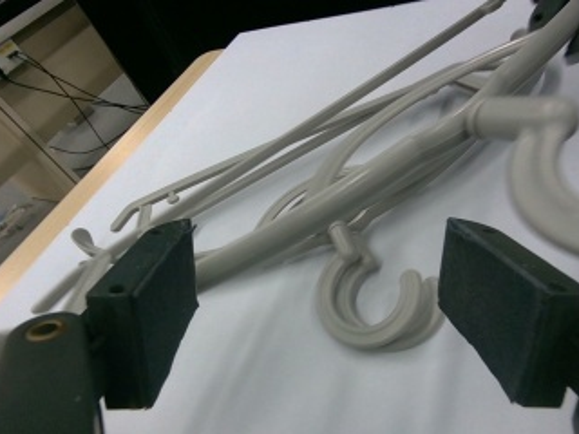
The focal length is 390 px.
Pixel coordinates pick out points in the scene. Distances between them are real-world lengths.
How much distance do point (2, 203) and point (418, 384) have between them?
2392mm

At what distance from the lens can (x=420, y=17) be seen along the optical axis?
452 mm

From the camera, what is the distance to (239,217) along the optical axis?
334 millimetres

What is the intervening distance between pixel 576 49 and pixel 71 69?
176.7 centimetres

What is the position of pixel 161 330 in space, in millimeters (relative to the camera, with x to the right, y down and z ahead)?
(-26, 23, 79)

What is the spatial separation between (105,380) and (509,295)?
7.7 cm

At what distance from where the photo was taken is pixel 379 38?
0.45 meters

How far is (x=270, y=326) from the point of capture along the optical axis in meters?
0.25

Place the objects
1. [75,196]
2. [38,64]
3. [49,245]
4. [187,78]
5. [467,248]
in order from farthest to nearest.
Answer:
1. [38,64]
2. [187,78]
3. [75,196]
4. [49,245]
5. [467,248]

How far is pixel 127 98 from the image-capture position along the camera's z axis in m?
1.79

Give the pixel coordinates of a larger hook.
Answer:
(574, 194)

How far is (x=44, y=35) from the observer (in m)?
1.43

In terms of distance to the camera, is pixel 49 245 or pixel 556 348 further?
pixel 49 245

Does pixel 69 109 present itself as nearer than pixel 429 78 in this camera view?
No

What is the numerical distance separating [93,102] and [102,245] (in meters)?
1.50

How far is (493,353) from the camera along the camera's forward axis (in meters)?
0.08

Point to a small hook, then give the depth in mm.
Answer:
(350, 326), 227 mm

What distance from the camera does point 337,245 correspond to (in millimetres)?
252

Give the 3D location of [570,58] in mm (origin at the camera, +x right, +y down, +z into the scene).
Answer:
(114, -64, 158)
